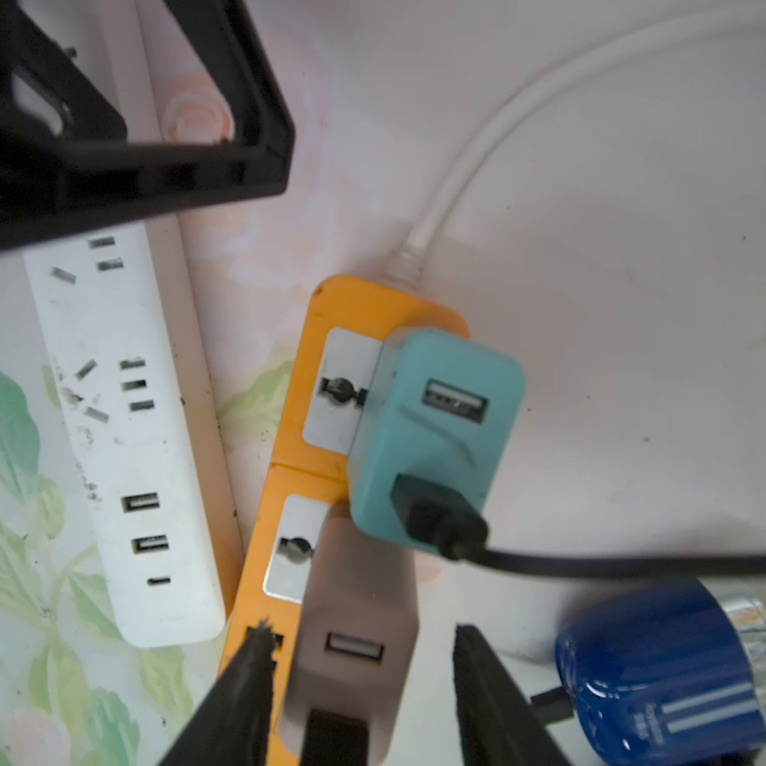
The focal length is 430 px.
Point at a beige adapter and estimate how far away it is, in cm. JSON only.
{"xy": [359, 623], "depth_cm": 9.2}
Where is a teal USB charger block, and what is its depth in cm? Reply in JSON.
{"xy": [444, 397], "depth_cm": 9.6}
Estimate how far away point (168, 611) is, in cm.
15.4
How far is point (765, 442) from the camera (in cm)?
16.0
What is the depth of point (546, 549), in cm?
17.2
